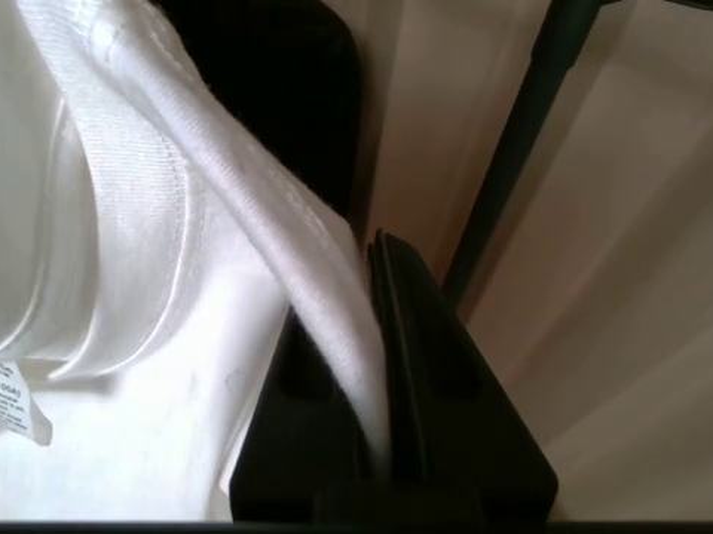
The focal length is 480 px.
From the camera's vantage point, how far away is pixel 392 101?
60.7 cm

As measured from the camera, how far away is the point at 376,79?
59.4cm

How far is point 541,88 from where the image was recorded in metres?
0.26

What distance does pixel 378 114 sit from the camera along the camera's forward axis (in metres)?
0.63

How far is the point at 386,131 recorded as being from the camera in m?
0.64

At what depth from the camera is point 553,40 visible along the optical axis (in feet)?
0.79

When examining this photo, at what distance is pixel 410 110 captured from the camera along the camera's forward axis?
1.995 feet
